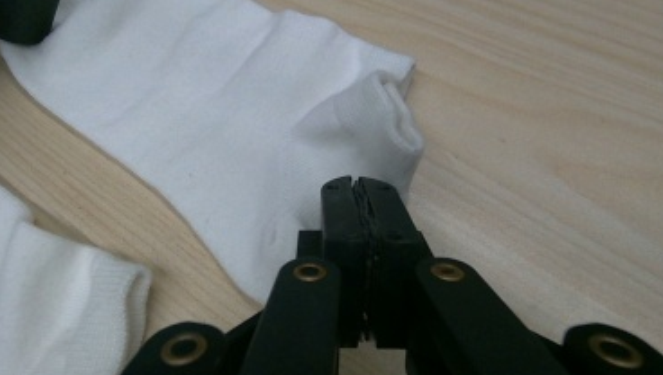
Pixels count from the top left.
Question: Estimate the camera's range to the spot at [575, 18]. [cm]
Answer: about 14.7 centimeters

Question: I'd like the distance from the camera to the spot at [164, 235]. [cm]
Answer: about 11.8 centimeters

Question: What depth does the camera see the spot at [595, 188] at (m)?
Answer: about 0.119 meters

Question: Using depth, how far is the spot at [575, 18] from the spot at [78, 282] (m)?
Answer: about 0.188 meters

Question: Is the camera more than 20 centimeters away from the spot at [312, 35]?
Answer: no

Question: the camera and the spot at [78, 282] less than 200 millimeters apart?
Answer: yes

